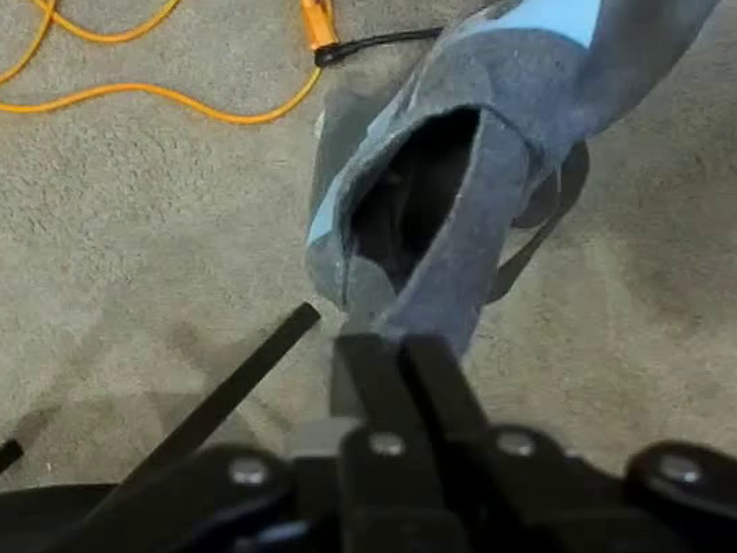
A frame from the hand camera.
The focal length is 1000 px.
Which lies at a shorter distance from the camera: pixel [241, 196] or pixel [394, 462]?
Answer: pixel [394, 462]
What depth would a depth sensor at the camera report for pixel [21, 395] (cm)? A rough figure will do.
Answer: 127 cm
Please tell me the depth of pixel [660, 134] as seen from the camera. (in cm) A rough figure will do.
Answer: 113 cm
Compute the depth of pixel [173, 377] in camera coordinates. (in cm) A rough figure will do.
Answer: 124 cm
